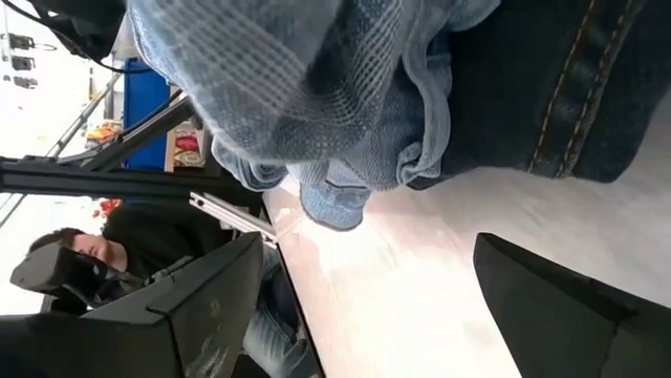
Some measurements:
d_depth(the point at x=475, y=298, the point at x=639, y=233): 5.6 cm
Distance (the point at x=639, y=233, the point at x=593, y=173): 3.7 cm
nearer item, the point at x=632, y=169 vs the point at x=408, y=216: the point at x=632, y=169
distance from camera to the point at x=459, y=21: 9.8 cm
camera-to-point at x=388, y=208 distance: 23.8 cm
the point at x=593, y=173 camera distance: 9.5 cm
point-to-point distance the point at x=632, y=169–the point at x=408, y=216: 12.0 cm
